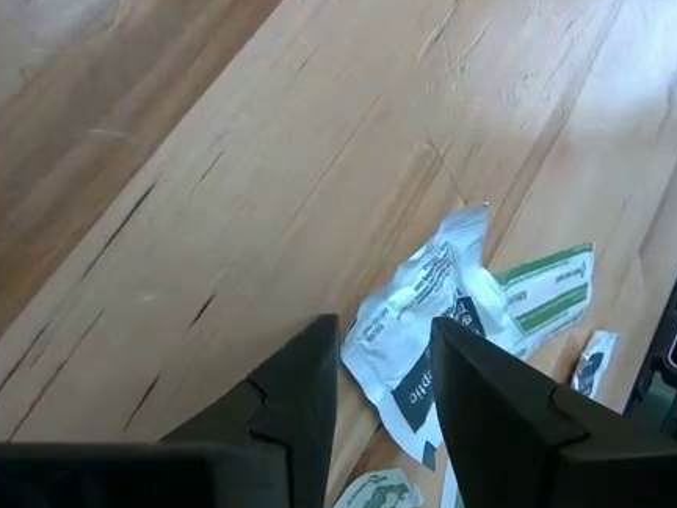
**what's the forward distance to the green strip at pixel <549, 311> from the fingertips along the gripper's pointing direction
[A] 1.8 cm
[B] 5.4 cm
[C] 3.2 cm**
[B]

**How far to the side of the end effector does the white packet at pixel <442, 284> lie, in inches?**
right by 0.6 in

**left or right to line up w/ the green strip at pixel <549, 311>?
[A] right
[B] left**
[A]

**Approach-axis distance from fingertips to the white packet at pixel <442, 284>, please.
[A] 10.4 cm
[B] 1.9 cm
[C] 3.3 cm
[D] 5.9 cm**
[B]

